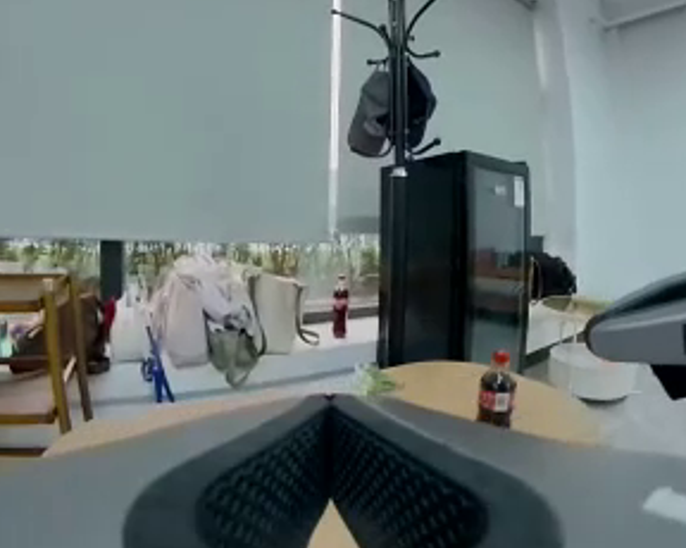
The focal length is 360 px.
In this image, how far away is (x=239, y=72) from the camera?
1.228 metres

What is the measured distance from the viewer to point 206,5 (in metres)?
1.116

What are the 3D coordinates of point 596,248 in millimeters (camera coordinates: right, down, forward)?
(1977, -146, 2487)

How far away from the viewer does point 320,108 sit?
1424mm

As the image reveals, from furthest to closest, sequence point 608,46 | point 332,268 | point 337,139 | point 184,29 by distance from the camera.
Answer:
point 608,46
point 332,268
point 337,139
point 184,29

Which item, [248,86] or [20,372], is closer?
[20,372]

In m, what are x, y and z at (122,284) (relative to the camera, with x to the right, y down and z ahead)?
(-0.768, 0.054, 1.145)

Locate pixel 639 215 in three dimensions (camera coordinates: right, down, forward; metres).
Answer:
(2.649, -0.440, 2.673)

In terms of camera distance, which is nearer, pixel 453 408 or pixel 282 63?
pixel 453 408

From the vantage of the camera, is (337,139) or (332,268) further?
(332,268)

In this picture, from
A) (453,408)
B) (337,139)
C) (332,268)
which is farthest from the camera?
(332,268)

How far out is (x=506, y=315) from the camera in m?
1.201

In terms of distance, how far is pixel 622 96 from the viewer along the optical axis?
2612 millimetres

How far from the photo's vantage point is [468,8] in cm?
184.2

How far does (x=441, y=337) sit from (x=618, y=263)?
106.31 inches

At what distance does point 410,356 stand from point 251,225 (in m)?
0.758

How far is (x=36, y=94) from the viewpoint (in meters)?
0.879

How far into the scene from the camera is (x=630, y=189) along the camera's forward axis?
106.66 inches

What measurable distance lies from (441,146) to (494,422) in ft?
5.071

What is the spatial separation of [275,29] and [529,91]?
1.941 meters

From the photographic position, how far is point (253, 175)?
4.320 ft

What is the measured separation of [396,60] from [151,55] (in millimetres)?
881

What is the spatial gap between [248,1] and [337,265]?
122.8 centimetres
